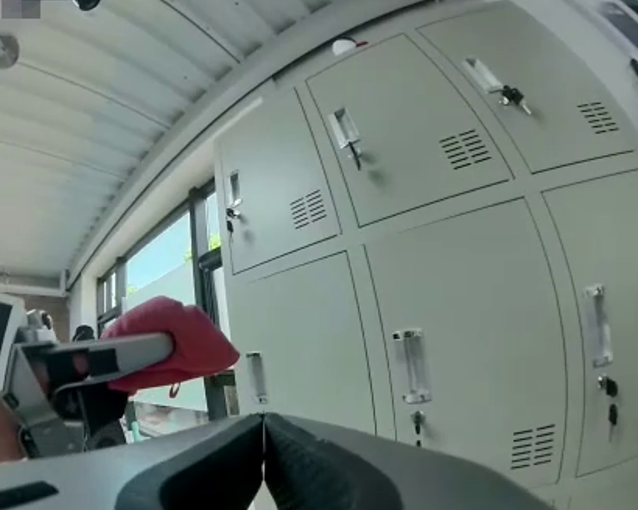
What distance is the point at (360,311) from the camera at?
Depth: 37.8 cm.

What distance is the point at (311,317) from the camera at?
Depth: 40.7 cm.

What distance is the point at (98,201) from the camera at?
Depth: 175.1 cm.

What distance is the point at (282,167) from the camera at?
Depth: 51.6 cm.

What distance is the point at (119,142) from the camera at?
Depth: 137.6 cm.

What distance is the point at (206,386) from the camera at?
Depth: 127.2 cm.

